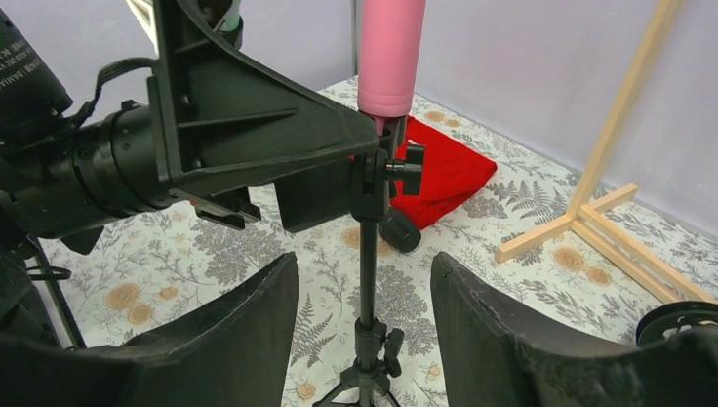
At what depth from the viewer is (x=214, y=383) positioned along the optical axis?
0.230 ft

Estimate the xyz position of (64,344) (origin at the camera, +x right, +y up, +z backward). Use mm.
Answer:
(-334, -160, -478)

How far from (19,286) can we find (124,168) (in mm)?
297

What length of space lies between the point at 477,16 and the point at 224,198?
2.191 ft

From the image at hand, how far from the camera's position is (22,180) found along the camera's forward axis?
22.0 centimetres

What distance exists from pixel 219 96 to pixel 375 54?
3.34 inches

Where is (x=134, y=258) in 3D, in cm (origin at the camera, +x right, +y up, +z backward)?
(-30.2, -7.4, -56.7)

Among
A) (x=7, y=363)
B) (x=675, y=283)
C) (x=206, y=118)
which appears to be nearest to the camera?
(x=7, y=363)

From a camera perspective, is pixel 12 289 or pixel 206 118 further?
pixel 12 289

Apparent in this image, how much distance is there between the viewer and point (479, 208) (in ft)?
2.07

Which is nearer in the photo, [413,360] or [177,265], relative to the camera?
[413,360]

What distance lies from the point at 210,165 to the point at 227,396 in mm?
119

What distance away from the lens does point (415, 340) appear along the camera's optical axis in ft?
1.55

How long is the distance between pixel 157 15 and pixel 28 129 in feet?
0.30

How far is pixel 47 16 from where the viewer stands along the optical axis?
0.58 m

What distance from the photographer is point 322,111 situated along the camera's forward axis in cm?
17.8

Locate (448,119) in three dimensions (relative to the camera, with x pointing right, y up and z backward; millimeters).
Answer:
(173, 162, -817)

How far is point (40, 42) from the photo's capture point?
59.1 centimetres

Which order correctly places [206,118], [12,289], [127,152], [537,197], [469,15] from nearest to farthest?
[206,118]
[127,152]
[12,289]
[537,197]
[469,15]

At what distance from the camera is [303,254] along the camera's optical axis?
0.57 metres

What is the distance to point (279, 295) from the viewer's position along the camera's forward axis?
0.389 feet

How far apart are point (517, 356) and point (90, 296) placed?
59.0 cm

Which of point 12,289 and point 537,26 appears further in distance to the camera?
point 537,26
